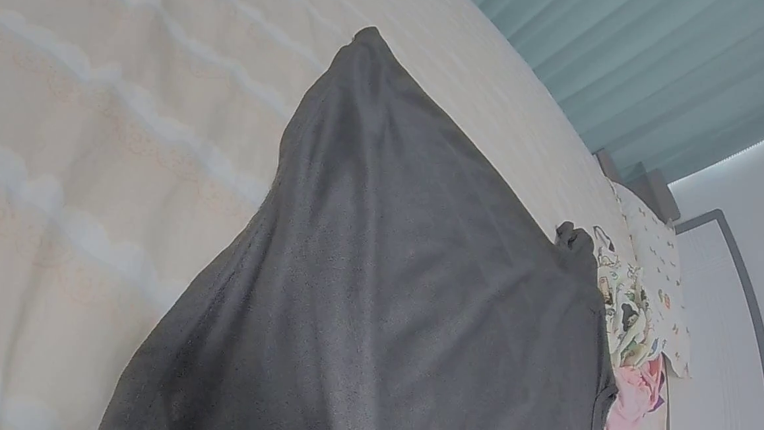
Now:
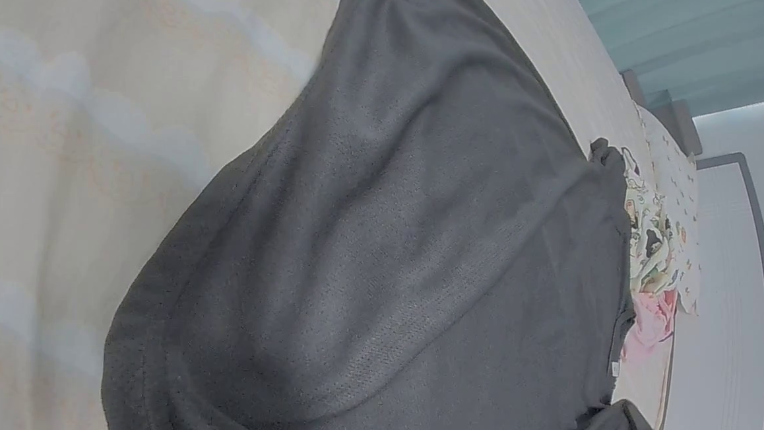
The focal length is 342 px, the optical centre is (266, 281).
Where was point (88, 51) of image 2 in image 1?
[65, 173]
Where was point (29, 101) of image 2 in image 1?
[14, 212]
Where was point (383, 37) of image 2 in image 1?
[328, 156]
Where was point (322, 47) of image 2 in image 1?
[270, 168]
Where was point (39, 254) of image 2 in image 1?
[8, 339]
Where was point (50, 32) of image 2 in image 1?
[36, 154]
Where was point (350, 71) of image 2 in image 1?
[290, 190]
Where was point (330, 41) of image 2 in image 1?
[277, 162]
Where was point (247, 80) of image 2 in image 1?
[197, 201]
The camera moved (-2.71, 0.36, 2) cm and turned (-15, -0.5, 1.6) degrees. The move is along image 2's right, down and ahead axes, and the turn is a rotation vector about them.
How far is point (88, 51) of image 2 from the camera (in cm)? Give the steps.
Match in image 1: (65, 173)
Lens distortion: too large to triangulate
Estimated depth ≈ 10.3 cm
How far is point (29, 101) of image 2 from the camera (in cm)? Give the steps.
Match in image 1: (14, 212)
Lens distortion: too large to triangulate
Estimated depth ≈ 9.4 cm
